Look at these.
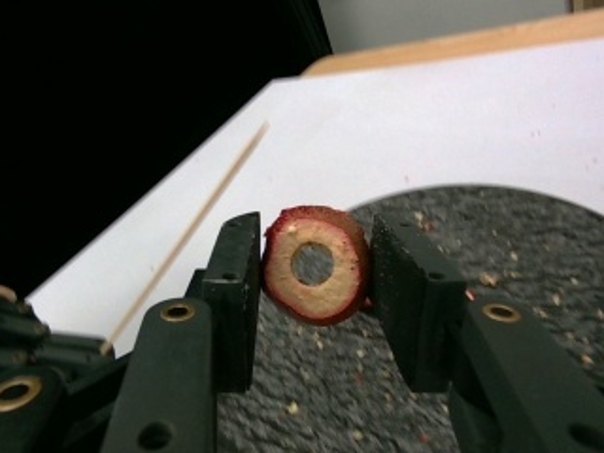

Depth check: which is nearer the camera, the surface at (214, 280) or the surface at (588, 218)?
surface at (214, 280)
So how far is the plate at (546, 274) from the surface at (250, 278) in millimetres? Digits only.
153
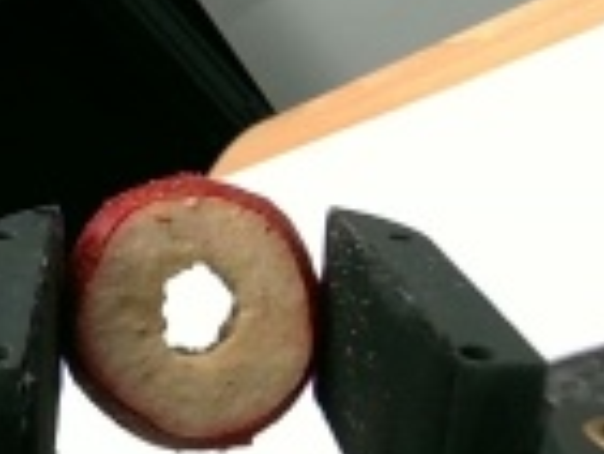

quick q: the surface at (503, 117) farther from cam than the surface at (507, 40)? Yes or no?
no
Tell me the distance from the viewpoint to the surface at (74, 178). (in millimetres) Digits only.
1425
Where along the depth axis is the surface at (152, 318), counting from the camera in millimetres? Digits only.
103
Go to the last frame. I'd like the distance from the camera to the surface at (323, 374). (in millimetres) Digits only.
113
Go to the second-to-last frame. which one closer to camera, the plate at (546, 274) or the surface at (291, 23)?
plate at (546, 274)
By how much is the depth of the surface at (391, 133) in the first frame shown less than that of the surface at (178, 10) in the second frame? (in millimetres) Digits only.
1114
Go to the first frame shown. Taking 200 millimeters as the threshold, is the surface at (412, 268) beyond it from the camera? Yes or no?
no
